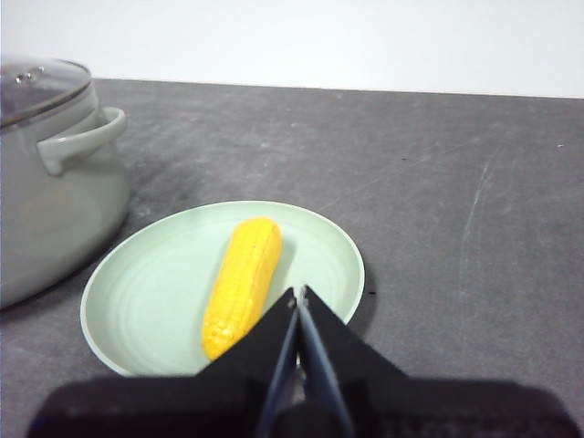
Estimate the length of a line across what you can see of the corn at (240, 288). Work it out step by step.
Actual span ≈ 3.6 cm
Opposite edges: (215, 280), (264, 297)
Span in the image = √((264 − 215)² + (297 − 280)²) = 52 px
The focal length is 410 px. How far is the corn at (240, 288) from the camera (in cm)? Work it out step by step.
Distance from the camera = focal length × actual span / span in the image = 410 × 3.6 / 52 = 28.4 cm
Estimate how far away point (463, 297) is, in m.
0.309
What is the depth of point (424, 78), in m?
0.731
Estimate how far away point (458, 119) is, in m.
0.618
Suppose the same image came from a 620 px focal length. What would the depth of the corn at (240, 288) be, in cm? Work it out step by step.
Distance from the camera = focal length × actual span / span in the image = 620 × 3.6 / 52 = 42.9 cm
